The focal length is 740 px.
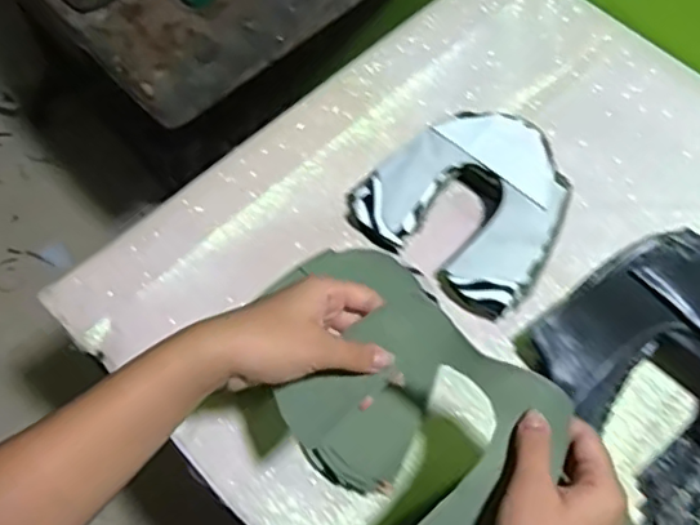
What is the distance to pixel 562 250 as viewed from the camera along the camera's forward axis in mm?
652

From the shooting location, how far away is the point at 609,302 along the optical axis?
22.35 inches

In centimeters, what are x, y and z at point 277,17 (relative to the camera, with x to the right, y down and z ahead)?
(-7.9, -26.7, 78.9)

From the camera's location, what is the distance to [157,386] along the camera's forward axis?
39.9 centimetres

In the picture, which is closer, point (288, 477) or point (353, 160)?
point (288, 477)

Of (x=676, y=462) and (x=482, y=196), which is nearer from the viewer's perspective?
(x=676, y=462)

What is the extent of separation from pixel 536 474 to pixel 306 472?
21.5 cm

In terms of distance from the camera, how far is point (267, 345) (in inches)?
16.60

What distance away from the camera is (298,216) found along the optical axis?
0.671m

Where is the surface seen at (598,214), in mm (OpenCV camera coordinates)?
(220, -43, 667)

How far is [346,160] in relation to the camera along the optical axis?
685 mm

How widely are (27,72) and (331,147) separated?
113.1cm

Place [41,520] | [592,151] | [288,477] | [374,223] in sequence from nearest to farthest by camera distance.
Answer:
[41,520], [288,477], [374,223], [592,151]

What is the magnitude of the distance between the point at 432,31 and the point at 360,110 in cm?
11.8

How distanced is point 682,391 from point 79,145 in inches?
51.40

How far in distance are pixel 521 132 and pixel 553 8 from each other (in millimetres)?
204

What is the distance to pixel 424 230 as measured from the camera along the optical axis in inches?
26.57

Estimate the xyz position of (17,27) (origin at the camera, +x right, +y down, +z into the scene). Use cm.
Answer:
(-69.6, -49.1, 149.2)

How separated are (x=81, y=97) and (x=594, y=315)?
1.287 metres

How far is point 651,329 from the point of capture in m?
0.562

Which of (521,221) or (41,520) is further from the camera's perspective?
(521,221)

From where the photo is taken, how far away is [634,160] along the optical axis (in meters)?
0.704

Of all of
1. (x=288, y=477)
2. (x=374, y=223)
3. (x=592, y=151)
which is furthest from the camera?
(x=592, y=151)
